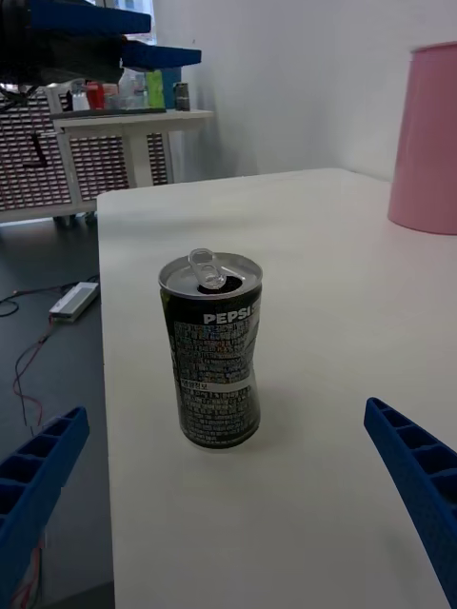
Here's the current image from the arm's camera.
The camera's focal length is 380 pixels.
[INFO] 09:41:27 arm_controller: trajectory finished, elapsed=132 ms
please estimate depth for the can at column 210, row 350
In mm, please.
180 millimetres
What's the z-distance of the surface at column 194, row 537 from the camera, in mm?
173 millimetres
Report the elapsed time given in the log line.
The elapsed time was 132 ms.
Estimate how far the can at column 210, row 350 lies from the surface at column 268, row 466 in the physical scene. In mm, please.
78 millimetres
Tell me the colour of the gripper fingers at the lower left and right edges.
The gripper fingers are blue.
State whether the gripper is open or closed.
It is open.
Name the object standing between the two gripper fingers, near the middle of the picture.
It is an opened Pepsi can.
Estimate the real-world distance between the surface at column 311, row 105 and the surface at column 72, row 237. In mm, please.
2609 millimetres
